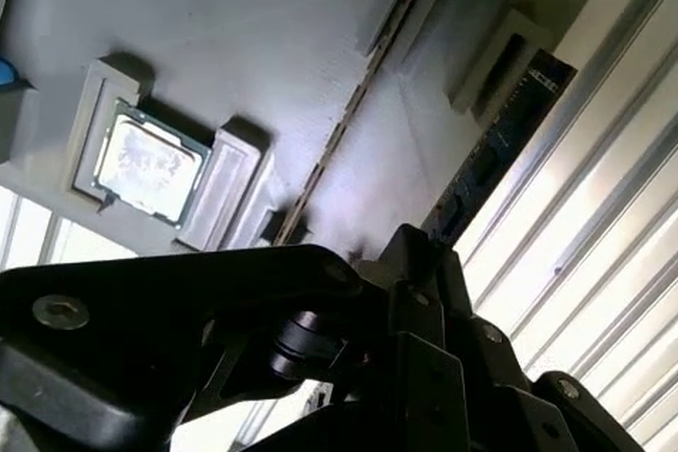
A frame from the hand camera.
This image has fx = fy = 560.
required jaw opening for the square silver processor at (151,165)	36 mm
